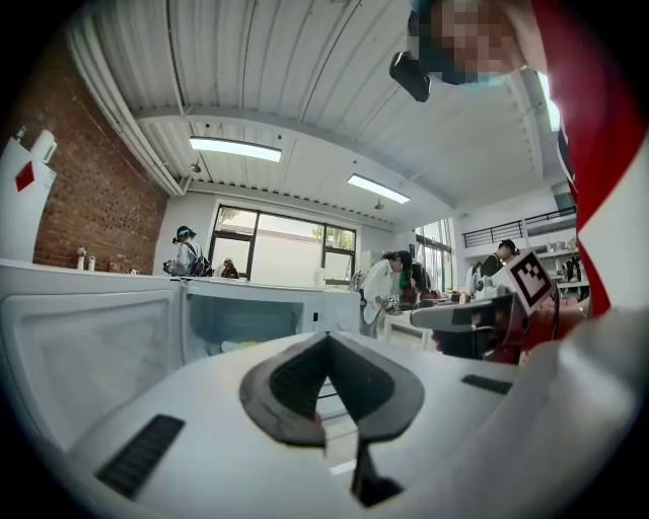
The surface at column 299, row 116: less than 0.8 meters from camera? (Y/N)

N

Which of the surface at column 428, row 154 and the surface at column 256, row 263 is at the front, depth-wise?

the surface at column 428, row 154

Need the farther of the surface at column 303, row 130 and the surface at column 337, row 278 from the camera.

the surface at column 337, row 278

